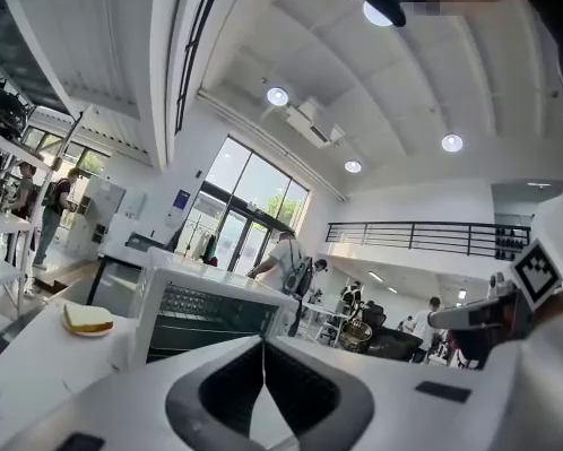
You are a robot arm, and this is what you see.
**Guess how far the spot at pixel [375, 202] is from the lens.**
It's 201.1 in away.

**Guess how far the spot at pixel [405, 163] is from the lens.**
It's 184.1 in away.

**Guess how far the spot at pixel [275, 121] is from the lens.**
It's 185.4 in away.

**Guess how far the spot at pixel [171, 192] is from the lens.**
It's 139.0 in away.

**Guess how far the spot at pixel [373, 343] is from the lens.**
It's 39.8 in away.

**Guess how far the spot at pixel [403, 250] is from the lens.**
It's 154.3 in away.

